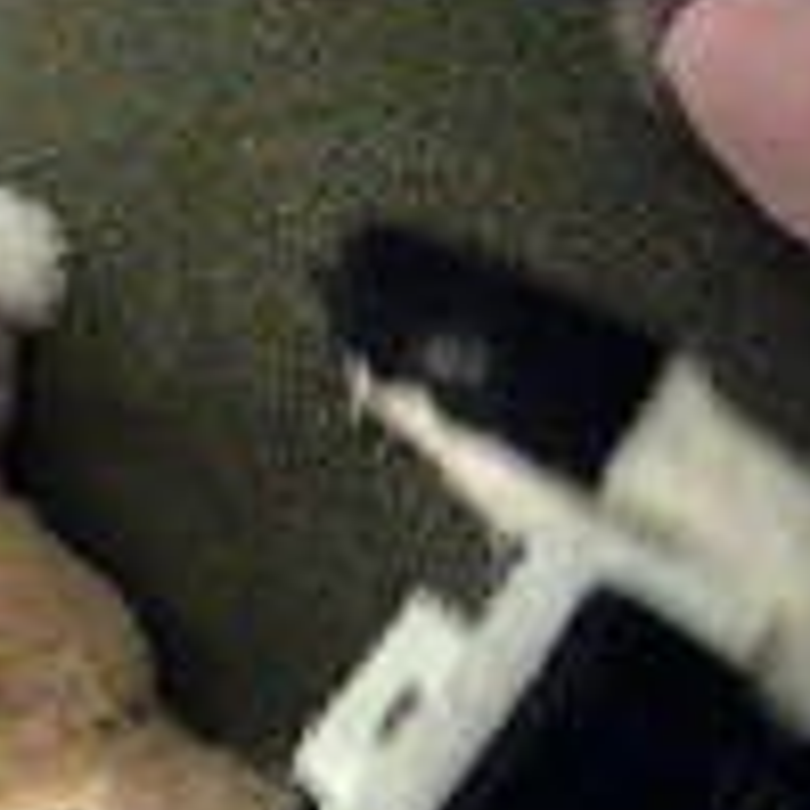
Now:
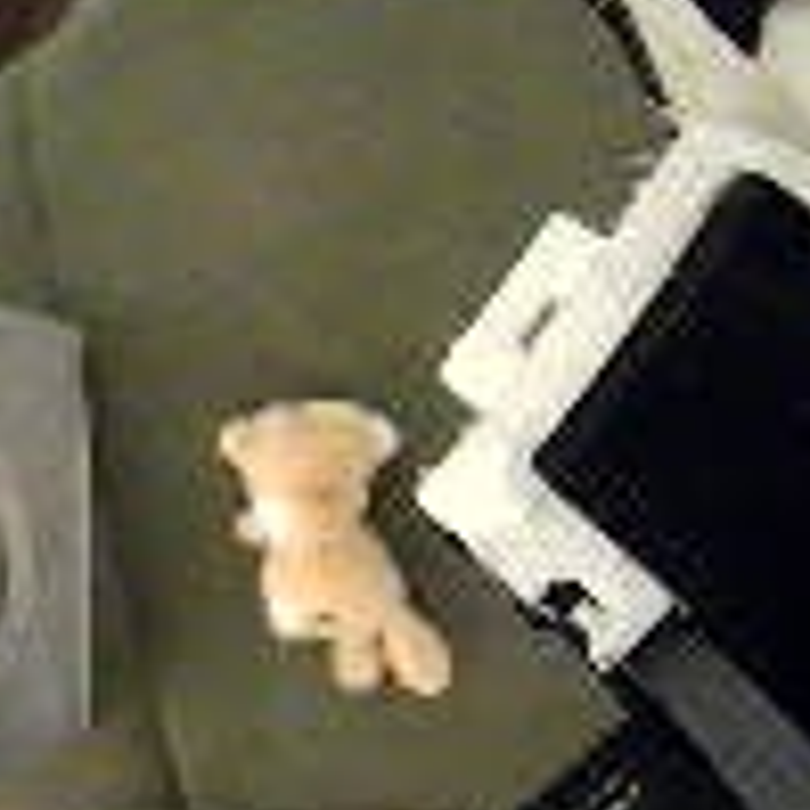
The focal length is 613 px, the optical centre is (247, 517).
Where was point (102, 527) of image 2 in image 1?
out of view
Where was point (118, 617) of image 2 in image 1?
out of view
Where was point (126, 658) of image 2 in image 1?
out of view
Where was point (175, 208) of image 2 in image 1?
out of view
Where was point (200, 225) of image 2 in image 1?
out of view
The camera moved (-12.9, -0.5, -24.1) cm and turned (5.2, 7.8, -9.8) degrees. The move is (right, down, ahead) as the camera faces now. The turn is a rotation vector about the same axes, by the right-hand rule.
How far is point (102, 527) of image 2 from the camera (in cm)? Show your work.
Match in image 1: out of view, so can't triangulate
Estimated depth: about 48.1 cm
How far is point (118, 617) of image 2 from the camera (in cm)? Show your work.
Match in image 1: out of view, so can't triangulate
Estimated depth: about 48.1 cm
